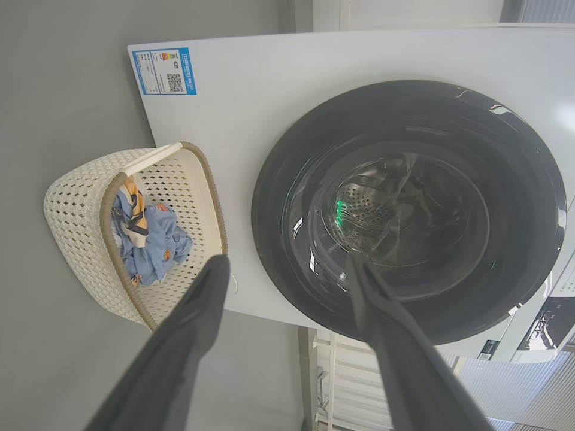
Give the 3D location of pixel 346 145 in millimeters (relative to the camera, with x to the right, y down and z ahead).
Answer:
(84, -100, 424)

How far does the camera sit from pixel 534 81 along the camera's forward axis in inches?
13.00

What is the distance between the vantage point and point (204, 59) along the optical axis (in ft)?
1.402

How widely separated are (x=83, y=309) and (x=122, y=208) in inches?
6.93

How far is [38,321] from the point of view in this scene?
0.396 meters

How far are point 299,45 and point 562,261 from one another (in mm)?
505

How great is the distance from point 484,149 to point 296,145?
9.65 inches

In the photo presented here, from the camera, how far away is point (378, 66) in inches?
14.83

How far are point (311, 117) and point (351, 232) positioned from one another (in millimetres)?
258

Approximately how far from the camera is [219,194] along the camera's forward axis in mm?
556

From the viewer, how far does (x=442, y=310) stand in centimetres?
51.7

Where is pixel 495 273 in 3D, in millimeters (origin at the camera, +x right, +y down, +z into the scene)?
(320, 89, 450)

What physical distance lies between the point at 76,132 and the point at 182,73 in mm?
172

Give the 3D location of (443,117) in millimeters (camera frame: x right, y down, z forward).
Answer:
(192, -121, 358)

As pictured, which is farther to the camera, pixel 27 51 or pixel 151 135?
pixel 151 135

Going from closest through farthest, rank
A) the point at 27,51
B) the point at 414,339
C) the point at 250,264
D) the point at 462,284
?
the point at 414,339
the point at 27,51
the point at 462,284
the point at 250,264

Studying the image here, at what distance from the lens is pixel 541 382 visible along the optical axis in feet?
4.815

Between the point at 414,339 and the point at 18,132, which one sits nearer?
the point at 414,339

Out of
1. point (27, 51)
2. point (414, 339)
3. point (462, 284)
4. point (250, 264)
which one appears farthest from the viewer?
point (250, 264)

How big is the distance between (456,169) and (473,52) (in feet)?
0.489

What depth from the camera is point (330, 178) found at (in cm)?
48.3

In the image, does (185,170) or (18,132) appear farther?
(185,170)

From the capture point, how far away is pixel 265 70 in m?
0.413
